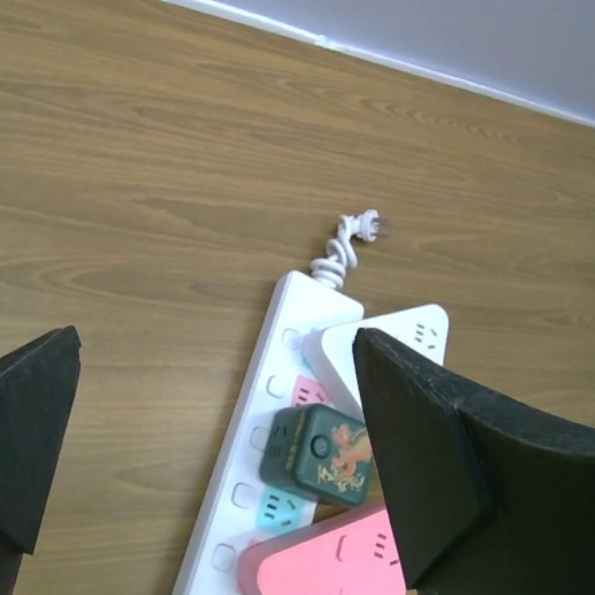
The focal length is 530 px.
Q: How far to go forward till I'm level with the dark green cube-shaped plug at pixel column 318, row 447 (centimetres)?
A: 4.7
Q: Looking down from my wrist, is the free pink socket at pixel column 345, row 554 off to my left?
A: No
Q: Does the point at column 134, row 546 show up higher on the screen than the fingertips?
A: No
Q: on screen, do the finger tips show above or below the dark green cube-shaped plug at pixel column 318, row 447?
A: Above
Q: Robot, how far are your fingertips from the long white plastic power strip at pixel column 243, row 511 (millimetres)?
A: 262
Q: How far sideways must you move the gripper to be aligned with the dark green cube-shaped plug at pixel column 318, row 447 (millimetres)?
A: 59 to the right
